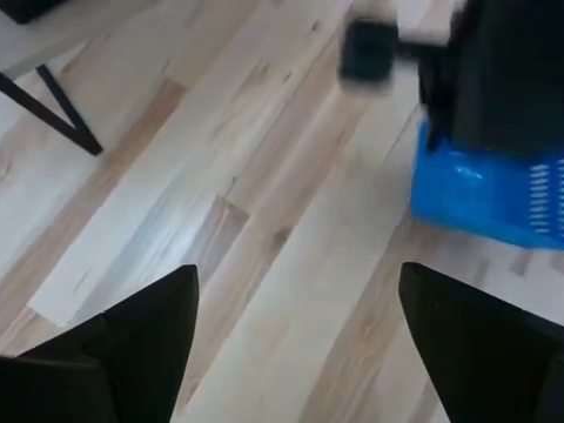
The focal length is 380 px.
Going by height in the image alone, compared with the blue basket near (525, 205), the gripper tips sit lower.
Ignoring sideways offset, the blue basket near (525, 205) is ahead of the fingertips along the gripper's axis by 28 cm.
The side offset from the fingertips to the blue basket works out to 26 cm to the right.
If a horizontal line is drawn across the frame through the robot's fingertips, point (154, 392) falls below it.
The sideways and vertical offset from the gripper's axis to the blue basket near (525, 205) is 26 cm to the right and 7 cm down.
